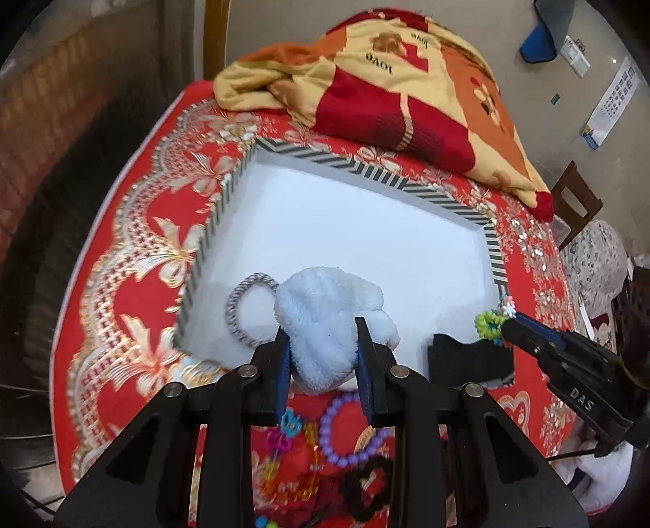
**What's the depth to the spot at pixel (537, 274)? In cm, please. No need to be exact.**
34 cm.

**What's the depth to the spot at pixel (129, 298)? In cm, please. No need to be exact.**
18 cm.

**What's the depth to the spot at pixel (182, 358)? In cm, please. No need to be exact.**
17 cm.

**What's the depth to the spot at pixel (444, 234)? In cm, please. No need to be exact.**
30 cm.

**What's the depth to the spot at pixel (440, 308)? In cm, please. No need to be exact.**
25 cm.

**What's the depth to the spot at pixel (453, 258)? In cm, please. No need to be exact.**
28 cm.

